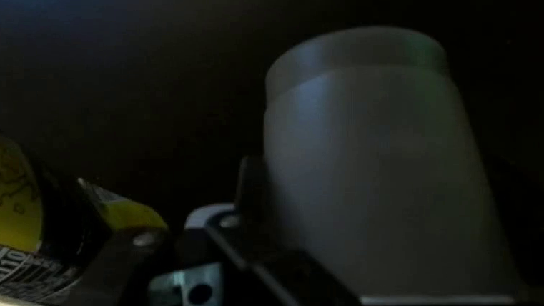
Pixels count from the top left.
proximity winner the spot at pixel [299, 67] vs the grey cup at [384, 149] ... the grey cup at [384, 149]
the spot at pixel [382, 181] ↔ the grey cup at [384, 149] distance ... 9 mm
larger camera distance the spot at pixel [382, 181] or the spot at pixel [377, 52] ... the spot at pixel [377, 52]
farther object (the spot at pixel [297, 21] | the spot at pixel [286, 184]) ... the spot at pixel [297, 21]
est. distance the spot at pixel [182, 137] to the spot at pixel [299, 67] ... 166 mm
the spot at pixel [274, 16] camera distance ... 318 mm
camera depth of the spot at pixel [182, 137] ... 312 mm
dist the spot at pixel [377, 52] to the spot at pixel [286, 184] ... 48 mm
